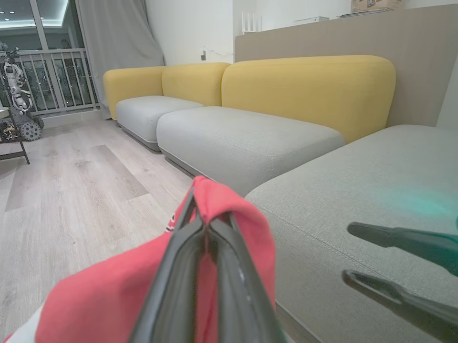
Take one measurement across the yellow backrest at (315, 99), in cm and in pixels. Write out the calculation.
True span ≈ 123.7 cm
Edges: (222, 99), (391, 99)
Span in the image = 391 − 222 = 169 px
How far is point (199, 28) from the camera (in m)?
2.693
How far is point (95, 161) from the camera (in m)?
1.934
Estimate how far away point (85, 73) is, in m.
3.587
